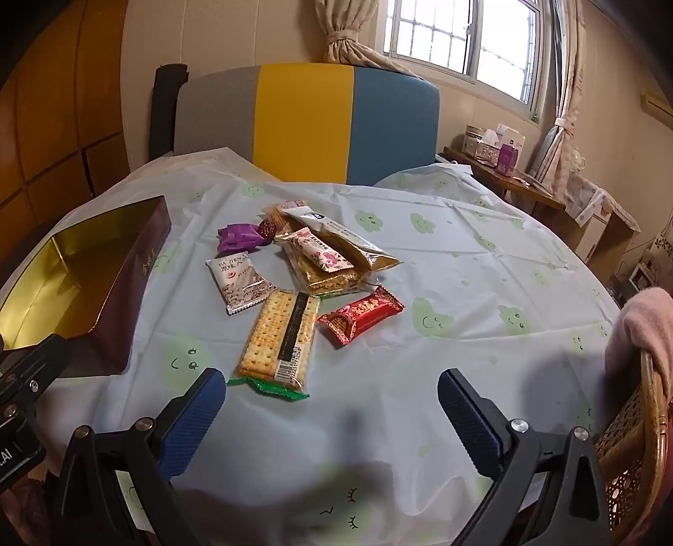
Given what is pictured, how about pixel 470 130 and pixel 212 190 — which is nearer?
pixel 212 190

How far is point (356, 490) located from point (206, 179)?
0.649m

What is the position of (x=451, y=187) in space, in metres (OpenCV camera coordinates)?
(0.406, -0.353, 0.750)

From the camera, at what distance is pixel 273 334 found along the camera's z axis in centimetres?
19.5

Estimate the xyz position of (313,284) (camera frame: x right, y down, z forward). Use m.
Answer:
(-0.016, -0.007, 0.247)

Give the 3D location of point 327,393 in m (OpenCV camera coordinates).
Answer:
(-0.002, 0.074, 0.181)

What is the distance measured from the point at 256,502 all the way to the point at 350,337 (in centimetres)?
14.6

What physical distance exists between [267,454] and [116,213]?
1.354ft

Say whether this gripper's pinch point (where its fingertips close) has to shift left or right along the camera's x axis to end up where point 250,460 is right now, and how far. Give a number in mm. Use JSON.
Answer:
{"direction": "left", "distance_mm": 53}

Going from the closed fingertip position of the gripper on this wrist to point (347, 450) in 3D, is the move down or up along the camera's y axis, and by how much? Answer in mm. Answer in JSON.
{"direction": "down", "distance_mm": 69}

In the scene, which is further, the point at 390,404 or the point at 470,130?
the point at 470,130

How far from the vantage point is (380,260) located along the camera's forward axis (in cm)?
25.6

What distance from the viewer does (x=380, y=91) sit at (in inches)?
30.29

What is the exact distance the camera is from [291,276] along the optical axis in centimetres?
27.7

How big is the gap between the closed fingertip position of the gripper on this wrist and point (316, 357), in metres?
0.077

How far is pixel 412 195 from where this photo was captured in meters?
0.498

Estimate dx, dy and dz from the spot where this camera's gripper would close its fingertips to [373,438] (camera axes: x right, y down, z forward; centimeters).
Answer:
(2.9, 6.5, 2.8)

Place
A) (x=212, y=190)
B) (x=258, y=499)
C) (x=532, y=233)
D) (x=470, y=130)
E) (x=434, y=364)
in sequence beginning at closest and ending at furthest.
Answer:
(x=258, y=499)
(x=434, y=364)
(x=212, y=190)
(x=532, y=233)
(x=470, y=130)

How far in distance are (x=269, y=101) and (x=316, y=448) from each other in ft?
3.496

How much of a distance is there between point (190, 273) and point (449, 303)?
291mm

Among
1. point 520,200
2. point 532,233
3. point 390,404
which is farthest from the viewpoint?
point 520,200

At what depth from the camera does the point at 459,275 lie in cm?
31.3

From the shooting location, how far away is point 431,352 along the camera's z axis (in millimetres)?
216

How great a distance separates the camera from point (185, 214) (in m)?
0.356

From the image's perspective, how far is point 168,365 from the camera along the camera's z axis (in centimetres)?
17.7

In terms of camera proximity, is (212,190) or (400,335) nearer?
(400,335)

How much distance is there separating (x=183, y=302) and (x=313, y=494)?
0.207 meters
